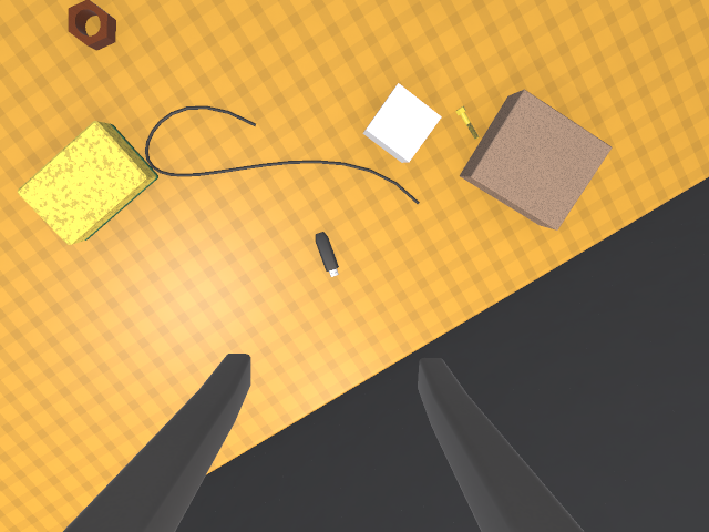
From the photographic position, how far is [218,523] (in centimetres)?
97.9

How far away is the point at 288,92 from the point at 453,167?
0.171 metres

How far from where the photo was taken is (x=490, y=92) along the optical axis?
1.441ft

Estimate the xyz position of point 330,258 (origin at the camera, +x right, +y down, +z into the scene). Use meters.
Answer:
(-0.023, -0.007, 0.457)

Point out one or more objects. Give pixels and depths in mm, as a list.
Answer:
- plug (327,253): 456 mm
- nut (80,22): 405 mm
- cube (402,124): 397 mm
- sponge (88,183): 410 mm
- bolt (466,121): 438 mm
- box (535,160): 413 mm

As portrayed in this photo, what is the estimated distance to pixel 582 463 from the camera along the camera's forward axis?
24.00 inches

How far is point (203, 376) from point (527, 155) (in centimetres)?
38.2

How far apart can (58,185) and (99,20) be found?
0.493 ft

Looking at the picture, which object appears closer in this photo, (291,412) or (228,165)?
(228,165)

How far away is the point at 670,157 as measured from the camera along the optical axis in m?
0.459

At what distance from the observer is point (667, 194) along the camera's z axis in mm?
466

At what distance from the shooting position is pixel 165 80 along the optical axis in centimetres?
42.5

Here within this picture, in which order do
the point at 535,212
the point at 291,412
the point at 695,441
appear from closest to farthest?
the point at 535,212
the point at 291,412
the point at 695,441

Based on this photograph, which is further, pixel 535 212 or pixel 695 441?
pixel 695 441

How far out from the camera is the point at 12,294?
1.508 ft

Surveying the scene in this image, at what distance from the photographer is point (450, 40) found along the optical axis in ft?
1.405

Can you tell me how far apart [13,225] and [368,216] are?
0.339 meters

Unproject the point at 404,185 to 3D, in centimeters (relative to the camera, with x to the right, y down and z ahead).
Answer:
(4.9, -7.8, 45.4)
